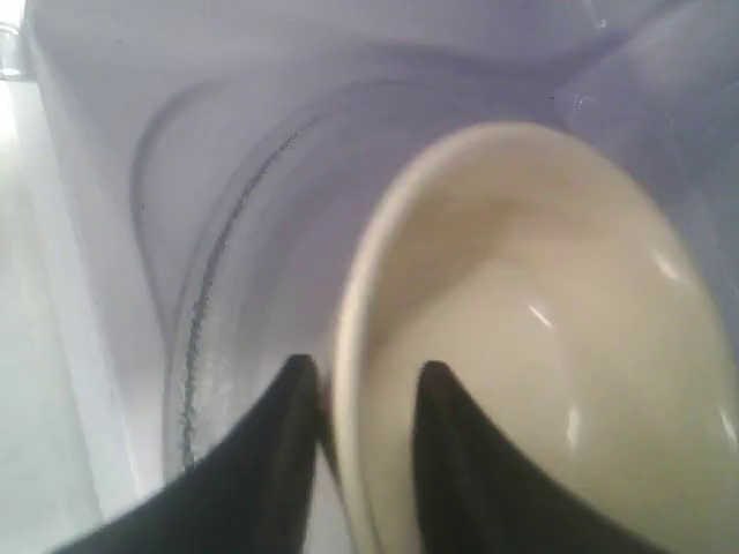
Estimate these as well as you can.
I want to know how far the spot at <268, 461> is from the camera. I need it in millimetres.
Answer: Maybe 78 mm.
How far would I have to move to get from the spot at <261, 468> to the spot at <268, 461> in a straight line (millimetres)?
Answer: Best guess: 2 mm.
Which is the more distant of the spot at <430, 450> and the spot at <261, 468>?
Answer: The more distant is the spot at <430, 450>.
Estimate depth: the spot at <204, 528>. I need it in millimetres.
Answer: About 61 mm.
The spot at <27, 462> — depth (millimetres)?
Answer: 147 mm, roughly.
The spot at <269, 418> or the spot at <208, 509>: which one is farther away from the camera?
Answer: The spot at <269, 418> is further.
